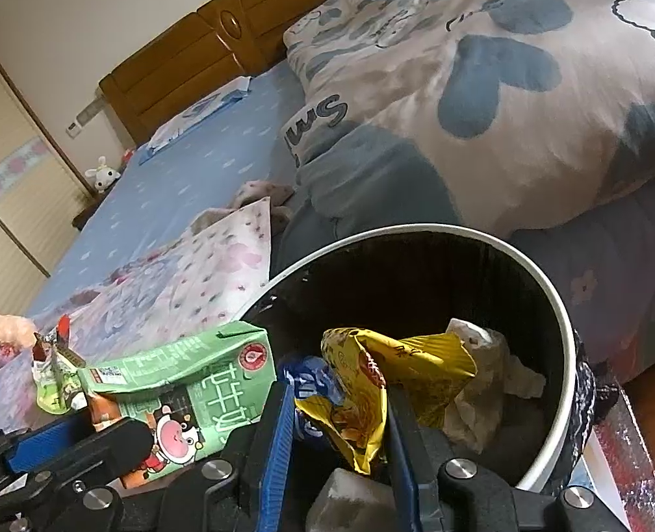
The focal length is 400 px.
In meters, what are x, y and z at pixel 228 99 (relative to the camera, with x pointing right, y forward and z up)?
(-0.475, 1.769, 0.808)

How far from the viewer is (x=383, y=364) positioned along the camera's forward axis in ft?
0.428

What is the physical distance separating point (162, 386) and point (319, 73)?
0.820 m

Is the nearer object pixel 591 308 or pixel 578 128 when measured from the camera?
pixel 578 128

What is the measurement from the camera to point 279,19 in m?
1.896

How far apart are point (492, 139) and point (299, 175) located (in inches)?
8.77

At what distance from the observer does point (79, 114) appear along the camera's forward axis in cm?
213.5

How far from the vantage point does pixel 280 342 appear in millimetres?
260

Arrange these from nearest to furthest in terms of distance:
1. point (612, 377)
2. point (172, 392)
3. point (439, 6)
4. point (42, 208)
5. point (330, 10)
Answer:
1. point (172, 392)
2. point (612, 377)
3. point (439, 6)
4. point (330, 10)
5. point (42, 208)

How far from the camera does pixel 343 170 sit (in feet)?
1.180

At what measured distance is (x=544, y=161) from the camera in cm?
26.3

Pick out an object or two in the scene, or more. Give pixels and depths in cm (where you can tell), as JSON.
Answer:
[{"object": "carton", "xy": [188, 396], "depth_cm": 14.4}, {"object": "crumpled yellow snack wrapper", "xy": [390, 370]}]

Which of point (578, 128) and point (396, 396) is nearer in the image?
point (396, 396)

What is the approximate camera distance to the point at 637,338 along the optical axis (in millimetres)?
435

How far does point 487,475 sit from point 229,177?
0.890 metres

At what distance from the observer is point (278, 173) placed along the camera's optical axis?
0.744 m

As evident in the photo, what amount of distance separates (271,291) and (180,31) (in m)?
2.276

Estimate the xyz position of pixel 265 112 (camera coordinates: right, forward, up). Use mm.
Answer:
(-204, 1239, 505)
